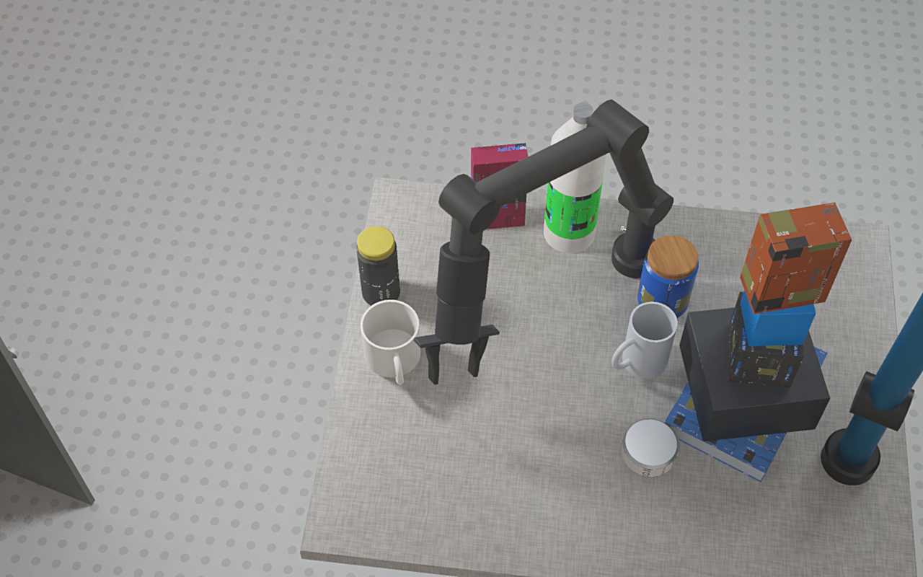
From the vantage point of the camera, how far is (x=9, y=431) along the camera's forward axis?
266.2cm

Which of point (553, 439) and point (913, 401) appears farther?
point (913, 401)

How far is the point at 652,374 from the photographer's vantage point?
2007 millimetres

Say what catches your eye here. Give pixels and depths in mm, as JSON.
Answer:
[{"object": "mug", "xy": [390, 339], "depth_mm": 2054}, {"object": "can", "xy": [650, 447], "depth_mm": 1911}]

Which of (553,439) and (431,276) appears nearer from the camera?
(553,439)

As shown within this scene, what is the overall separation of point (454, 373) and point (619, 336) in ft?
0.900

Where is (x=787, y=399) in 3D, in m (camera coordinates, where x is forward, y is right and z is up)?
(1.846, 0.473, -0.161)

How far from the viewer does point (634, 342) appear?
6.389 feet

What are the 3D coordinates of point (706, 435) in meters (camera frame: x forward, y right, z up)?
(1.903, 0.366, -0.220)

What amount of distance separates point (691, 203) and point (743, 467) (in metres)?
1.513

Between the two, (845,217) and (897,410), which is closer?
(897,410)

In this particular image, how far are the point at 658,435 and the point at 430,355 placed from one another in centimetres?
36.9

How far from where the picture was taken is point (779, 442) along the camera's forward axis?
1.918m

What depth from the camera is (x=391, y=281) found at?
80.22 inches

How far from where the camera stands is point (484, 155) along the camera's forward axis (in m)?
2.041

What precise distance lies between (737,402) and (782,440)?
0.160 m

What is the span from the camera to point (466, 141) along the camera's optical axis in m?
3.455

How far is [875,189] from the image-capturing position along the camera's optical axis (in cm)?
335.9
